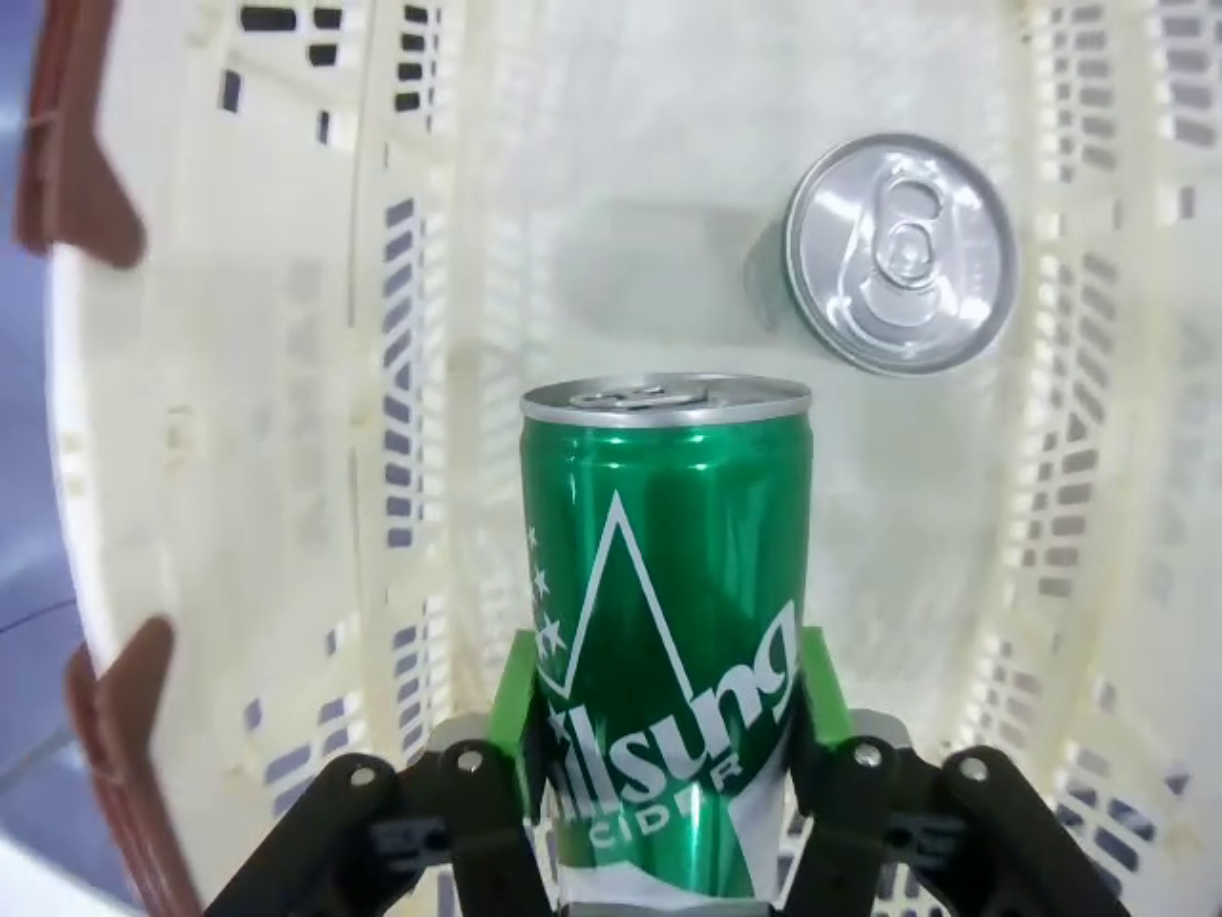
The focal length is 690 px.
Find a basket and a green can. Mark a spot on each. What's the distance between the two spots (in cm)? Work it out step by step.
Basket: at (375, 218), depth ≈ 19.1 cm
Green can: at (669, 478), depth ≈ 9.9 cm
Offset across the image ≈ 11.0 cm
Depth offset = 19.1 - 9.9 = 9.2 cm
Straight-line distance = √(offset across the image² + depth offset²) = √(11.0² + 9.2²) = 14.3 cm
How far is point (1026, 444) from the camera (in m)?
0.243
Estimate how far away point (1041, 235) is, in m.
0.226
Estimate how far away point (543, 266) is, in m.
0.265
